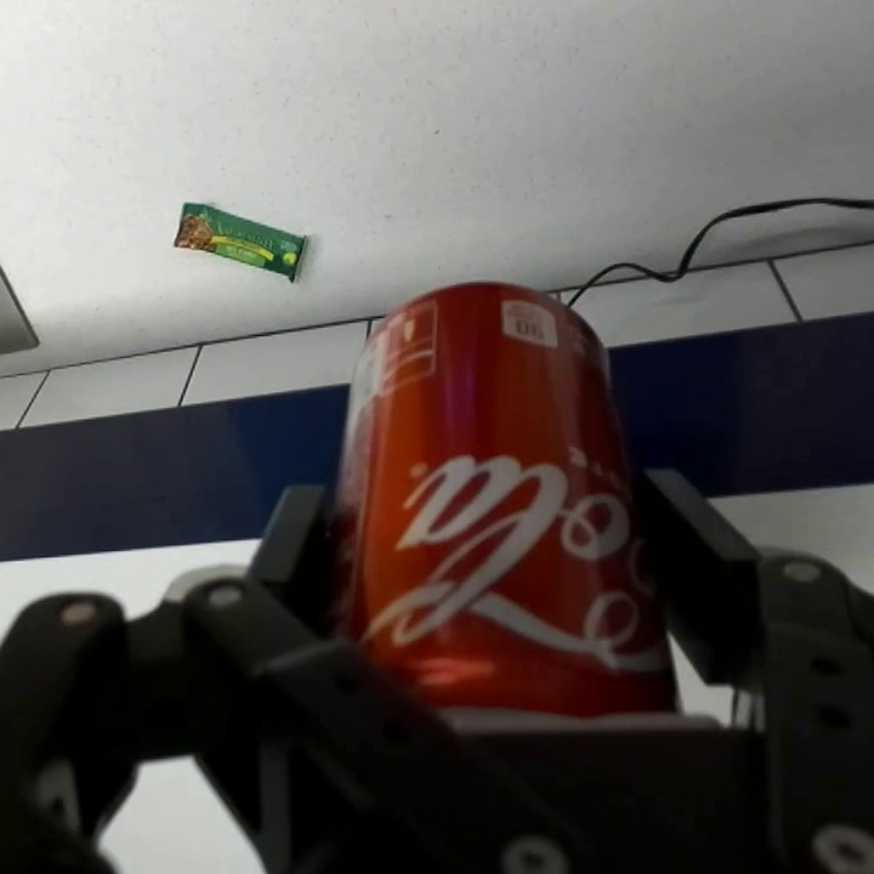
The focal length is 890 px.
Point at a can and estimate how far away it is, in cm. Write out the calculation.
Pixel: (500, 486)
Endpoints: (336, 513), (634, 494)
Apparent span = √((634 − 336)² + (513 − 494)²) = 299 px
Real span ≈ 5.1 cm
Depth = focal length × real span ÷ apparent span = 890 × 5.1 ÷ 299 = 15.2 cm
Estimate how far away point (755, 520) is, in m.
0.237
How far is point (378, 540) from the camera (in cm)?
14.2
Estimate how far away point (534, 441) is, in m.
0.146
